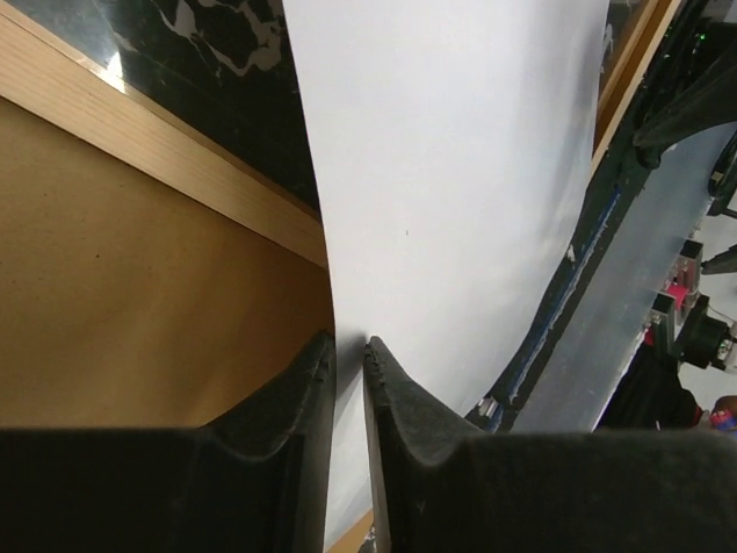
range to point 676,250 = 81.8 centimeters
point 149,101 depth estimate = 14.3 centimeters
point 20,387 depth from viewpoint = 14.3 centimeters
point 623,404 to point 204,80 straight line = 114.2 centimeters
farther from viewpoint point 623,404 vs point 204,80 = point 623,404
shallower of point 142,156 and point 289,146 = point 142,156
